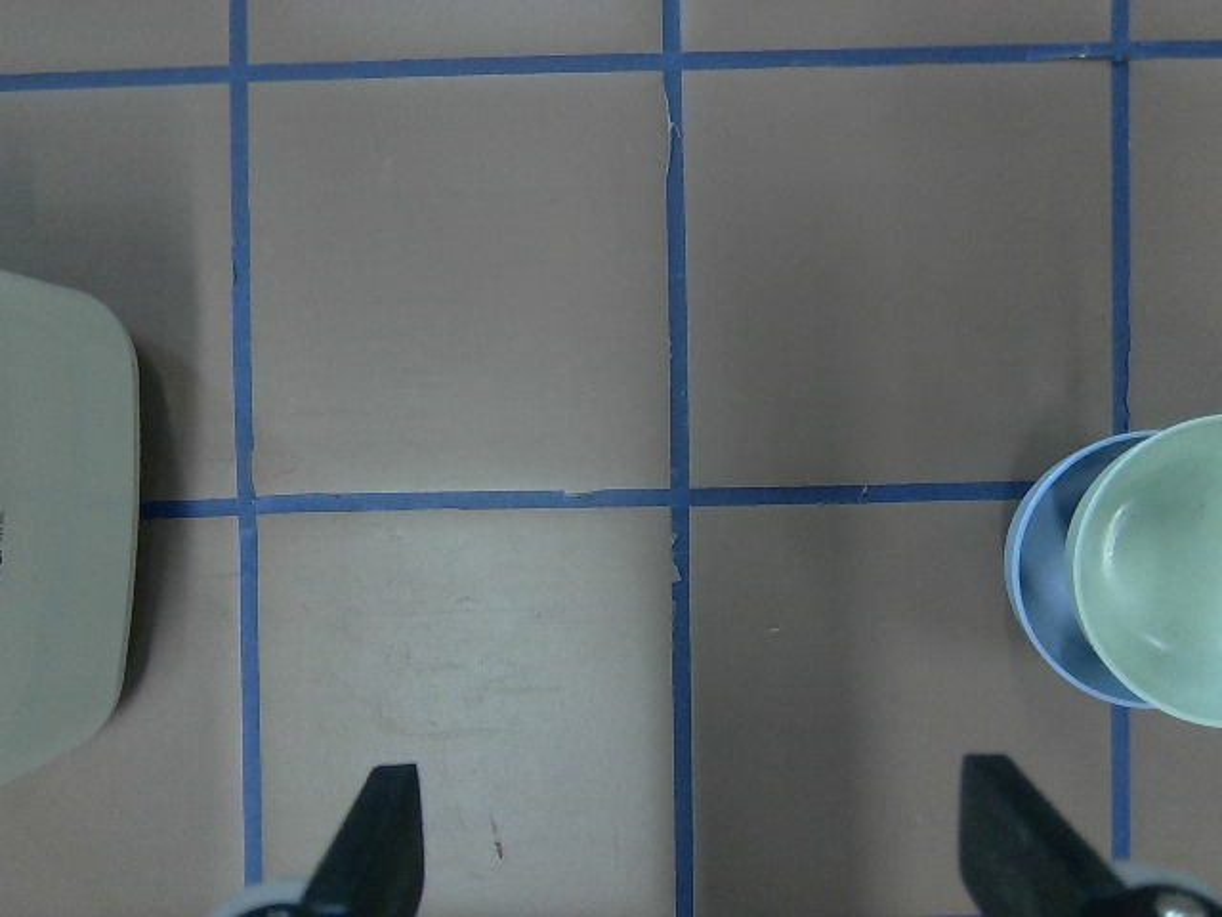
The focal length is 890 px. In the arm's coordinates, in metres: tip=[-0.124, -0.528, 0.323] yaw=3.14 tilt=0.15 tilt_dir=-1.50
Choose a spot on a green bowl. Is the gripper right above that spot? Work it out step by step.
Green bowl: pixel (1142, 549)
Where the gripper would land: (651, 587)
Offset right in the image ≈ 0.264 m
Offset up in the image ≈ 0.015 m
Image right, in the arm's axes = (cos(yaw), sin(yaw)) = (cos(3.14), sin(3.14)) = (-1.000, 0.002)
Image up, in the arm's axes = (-sin(yaw), cos(yaw)) = (-0.002, -1.000)
Move = offset right * image right + offset up * image up = 0.264 * (-1.000, 0.002) + 0.015 * (-0.002, -1.000) = (-0.264, -0.014) m
Target = tip + move = (-0.124, -0.528) + (-0.264, -0.014) = (-0.388, -0.542) m
Length of the move = sqrt((-0.264)^2 + (-0.014)^2) = 0.264 m
Lined up (within 0.02 m)? 0.264 >= 0.02, so no
